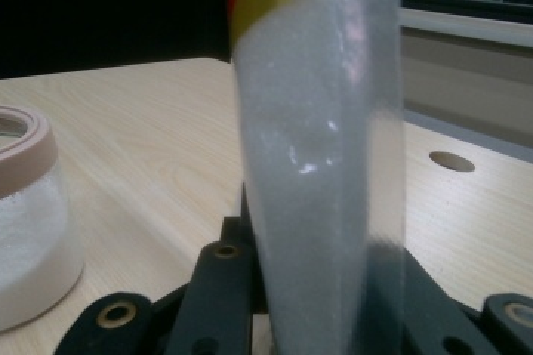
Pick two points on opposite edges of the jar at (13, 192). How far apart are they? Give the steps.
Physical size ≈ 11.1 cm
Edges: (13, 108), (13, 327)
Size in the image = 327 - 108 = 219 px
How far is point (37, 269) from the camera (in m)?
0.156
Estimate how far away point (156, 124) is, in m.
0.393
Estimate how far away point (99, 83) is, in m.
0.508
